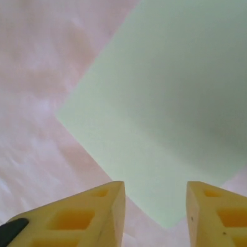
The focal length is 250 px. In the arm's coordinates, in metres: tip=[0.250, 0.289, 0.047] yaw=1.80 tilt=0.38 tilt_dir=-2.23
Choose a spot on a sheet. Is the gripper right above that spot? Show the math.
Sheet: pixel (223, 67)
Spot straight below the gripper: (174, 154)
Offset right in the image ≈ 0.023 m
Offset up in the image ≈ 0.047 m
Image right, in the arm's axes = (cos(yaw), sin(yaw)) = (cos(1.80), sin(1.80)) = (-0.227, 0.974)
Image up, in the arm's axes = (-sin(yaw), cos(yaw)) = (-0.974, -0.227)
Move = offset right × image right + offset up × image up = 0.023 × (-0.227, 0.974) + 0.047 × (-0.974, -0.227) = (-0.051, 0.012) m
New position = tip + move = (0.250, 0.289) + (-0.051, 0.012) = (0.199, 0.301) m
Length of the move = √((-0.051)² + 0.012²) = 0.052 m
Lined up (within 0.02 m)? 0.052 ≥ 0.02, so no
